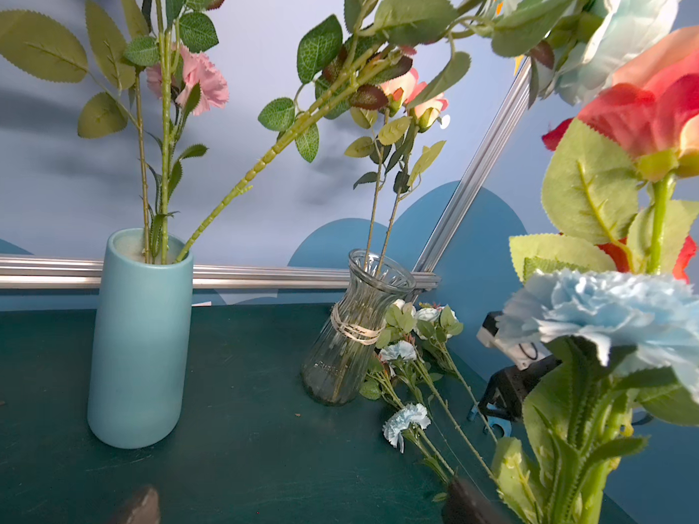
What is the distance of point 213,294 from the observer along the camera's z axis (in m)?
0.574

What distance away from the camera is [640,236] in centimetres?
18.7

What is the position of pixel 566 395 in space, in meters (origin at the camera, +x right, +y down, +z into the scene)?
(0.109, 0.065, 0.184)

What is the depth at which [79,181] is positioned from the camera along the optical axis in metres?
0.391

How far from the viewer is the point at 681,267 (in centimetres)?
21.2

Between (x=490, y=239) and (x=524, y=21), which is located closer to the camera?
(x=524, y=21)

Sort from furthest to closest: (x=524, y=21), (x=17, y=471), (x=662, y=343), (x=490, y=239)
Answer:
(x=490, y=239)
(x=17, y=471)
(x=524, y=21)
(x=662, y=343)

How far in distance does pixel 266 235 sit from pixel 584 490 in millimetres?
519

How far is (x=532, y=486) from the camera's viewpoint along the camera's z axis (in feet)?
0.597

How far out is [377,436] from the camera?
47.7 centimetres

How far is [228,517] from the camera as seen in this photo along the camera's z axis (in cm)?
30.3

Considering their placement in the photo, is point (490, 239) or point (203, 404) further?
point (490, 239)

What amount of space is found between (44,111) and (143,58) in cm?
19.5

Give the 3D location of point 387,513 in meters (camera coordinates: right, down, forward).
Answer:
(0.044, 0.283, 0.387)

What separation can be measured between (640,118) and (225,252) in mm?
517

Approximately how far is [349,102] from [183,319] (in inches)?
8.66

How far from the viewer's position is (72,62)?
0.252 m

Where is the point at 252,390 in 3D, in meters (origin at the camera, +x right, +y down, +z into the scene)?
(-0.139, 0.172, 0.446)

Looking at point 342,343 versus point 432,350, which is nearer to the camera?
point 342,343

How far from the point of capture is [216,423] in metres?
0.380

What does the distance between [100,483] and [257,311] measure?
34.8cm

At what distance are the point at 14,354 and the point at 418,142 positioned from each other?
0.698m

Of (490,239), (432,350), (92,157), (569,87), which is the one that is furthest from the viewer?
(490,239)
